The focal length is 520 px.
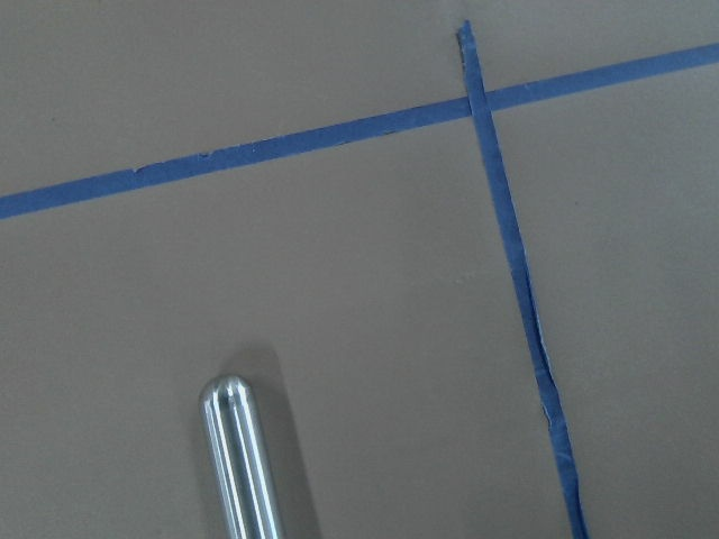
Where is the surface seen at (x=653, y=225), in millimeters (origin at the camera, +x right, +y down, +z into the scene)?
(151, -24, 268)

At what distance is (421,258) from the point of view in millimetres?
255

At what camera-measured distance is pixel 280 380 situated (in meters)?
0.246

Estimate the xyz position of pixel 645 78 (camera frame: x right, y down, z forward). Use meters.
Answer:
(0.148, -0.101, 0.269)

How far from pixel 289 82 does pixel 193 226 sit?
0.082 m

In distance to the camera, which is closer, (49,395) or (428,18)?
(49,395)

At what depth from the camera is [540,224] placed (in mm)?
261

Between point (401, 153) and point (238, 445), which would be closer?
point (238, 445)

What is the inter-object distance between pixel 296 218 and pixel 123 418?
0.121 meters

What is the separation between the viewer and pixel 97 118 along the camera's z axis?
0.239m

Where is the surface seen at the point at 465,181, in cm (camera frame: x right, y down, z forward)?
(5.2, -4.5, 25.8)

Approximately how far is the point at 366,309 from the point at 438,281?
1.49 inches

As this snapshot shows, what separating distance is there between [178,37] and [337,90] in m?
0.078

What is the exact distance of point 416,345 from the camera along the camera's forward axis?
0.254 meters

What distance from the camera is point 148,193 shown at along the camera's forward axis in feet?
0.792

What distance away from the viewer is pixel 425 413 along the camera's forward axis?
9.98 inches

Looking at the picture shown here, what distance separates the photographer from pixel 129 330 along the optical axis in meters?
0.239

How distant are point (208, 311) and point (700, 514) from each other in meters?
0.270

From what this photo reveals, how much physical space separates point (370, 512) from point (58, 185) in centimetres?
21.0

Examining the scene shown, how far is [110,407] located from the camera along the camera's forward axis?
238 mm
